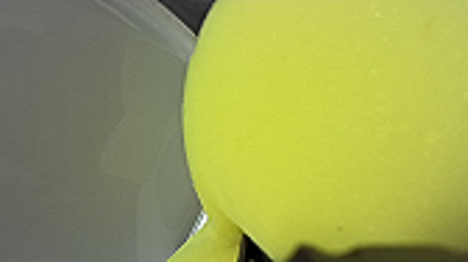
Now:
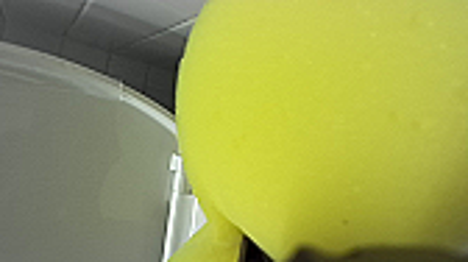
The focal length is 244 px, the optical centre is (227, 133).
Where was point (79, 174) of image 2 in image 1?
[141, 140]
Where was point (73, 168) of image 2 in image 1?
[138, 133]
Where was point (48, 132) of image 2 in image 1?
[127, 91]
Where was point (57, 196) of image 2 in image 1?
[115, 156]
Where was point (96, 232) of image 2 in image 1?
[139, 200]
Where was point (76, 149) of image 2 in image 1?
[146, 115]
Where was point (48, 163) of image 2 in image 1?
[117, 121]
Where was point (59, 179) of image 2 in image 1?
[122, 141]
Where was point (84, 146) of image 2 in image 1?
[155, 114]
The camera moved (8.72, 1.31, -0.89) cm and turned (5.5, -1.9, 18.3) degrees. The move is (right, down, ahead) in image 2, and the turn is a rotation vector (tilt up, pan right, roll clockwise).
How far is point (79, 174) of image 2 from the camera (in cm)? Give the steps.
In image 1: (141, 140)
Lens distortion: small
Corrected for the turn = (141, 140) rotated by (-5.5, 1.9, -18.3) degrees = (159, 189)
Disparity in x = 159 - 79 = 80 px
Pixels from centre = 159 - 227 = -68 px
Depth = (focal length · move right - pixels from centre · move ahead) / disparity = (244 · 8.72 - (-68) · (-0.89)) / 80 = (2127.68 - 60.52) / 80 = 2067.16 / 80 = 25.8 cm
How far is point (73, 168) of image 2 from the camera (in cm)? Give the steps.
In image 1: (138, 133)
Lens distortion: small
Corrected for the turn = (138, 133) rotated by (-5.5, 1.9, -18.3) degrees = (154, 183)
Disparity in x = 154 - 73 = 81 px
Pixels from centre = 154 - 227 = -73 px
Depth = (focal length · move right - pixels from centre · move ahead) / disparity = (244 · 8.72 - (-73) · (-0.89)) / 81 = (2127.68 - 64.97) / 81 = 2062.71 / 81 = 25.5 cm
